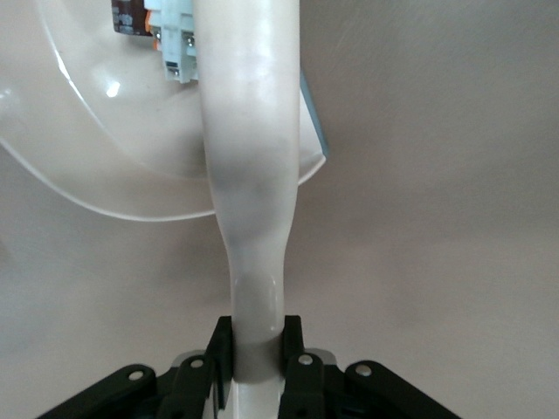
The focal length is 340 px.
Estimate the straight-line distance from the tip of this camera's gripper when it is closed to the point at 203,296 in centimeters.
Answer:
13.9

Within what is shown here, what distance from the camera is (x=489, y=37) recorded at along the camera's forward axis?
7.01 inches

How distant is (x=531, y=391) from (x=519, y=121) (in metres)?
0.215

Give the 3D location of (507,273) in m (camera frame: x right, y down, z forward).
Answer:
(0.154, 0.043, 0.230)

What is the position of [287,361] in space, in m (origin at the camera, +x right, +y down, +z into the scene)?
(0.002, 0.054, 0.121)

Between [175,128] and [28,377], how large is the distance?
0.369 meters

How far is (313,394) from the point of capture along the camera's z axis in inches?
3.61

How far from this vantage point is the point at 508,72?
0.599 feet

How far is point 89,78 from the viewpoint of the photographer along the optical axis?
223 mm

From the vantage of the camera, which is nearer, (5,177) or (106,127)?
(106,127)

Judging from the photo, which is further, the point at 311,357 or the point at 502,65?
the point at 502,65

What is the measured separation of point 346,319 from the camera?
0.268 m

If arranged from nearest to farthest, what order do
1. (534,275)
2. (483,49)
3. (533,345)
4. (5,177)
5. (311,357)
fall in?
1. (311,357)
2. (483,49)
3. (534,275)
4. (533,345)
5. (5,177)

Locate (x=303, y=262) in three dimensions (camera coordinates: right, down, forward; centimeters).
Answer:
(1.6, 3.9, 25.4)

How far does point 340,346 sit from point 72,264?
9.84 inches

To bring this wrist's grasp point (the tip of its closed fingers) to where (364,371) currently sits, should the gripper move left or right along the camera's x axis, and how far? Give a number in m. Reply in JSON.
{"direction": "right", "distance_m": 0.037}

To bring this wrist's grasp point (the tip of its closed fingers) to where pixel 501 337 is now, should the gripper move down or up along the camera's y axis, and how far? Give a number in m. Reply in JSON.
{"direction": "down", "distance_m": 0.035}

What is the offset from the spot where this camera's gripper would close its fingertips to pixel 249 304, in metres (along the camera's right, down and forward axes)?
(-0.003, -0.020, -0.020)

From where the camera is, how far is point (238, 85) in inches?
4.97

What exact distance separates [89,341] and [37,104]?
0.811 ft

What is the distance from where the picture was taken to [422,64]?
0.620 feet

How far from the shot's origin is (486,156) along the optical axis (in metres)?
0.202

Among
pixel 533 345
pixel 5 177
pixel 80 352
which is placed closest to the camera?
pixel 533 345

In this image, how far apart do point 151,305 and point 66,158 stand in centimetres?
15.4

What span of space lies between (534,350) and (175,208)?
0.280 m

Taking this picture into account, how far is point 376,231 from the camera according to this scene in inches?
9.23

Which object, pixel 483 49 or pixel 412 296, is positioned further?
pixel 412 296
